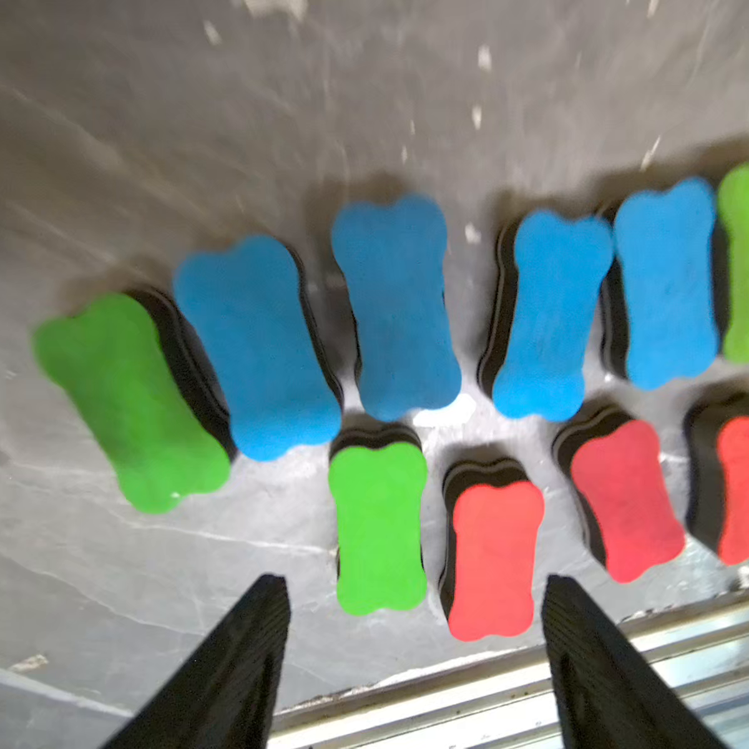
Forward gap along the gripper's axis between gripper tips and the red eraser @ <607, 450>? Answer: 7.6 centimetres more.
Which direction, left or right, aligns the end effector with the red eraser @ <607, 450>? Answer: Confirmed: right.
Test item: indicate whether the green end eraser @ <378, 464> is located left or right of the gripper. Answer: Left.
How far must you still advance to be level with the green end eraser @ <378, 464>? Answer: About 6.4 centimetres, forward only.
